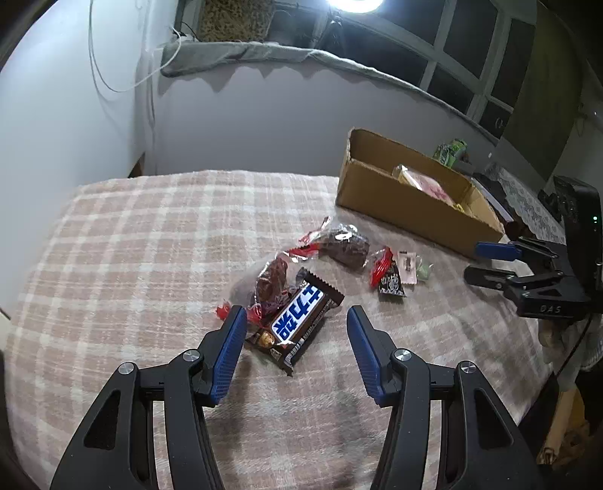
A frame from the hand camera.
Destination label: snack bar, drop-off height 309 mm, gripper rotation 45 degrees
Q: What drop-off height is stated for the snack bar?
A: 309 mm
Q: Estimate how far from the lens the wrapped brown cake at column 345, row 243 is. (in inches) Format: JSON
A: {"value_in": 8.0}
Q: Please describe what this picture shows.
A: A black gripper with blue finger pads is positioned over several packaged snacks and an open box on a checked tablecloth, with a second gripper visible at the right and windows in the background.
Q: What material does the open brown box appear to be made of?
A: Cardboard
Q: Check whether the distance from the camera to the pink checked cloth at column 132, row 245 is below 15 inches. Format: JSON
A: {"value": true}
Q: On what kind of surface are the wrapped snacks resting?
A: A table covered with a checked cloth
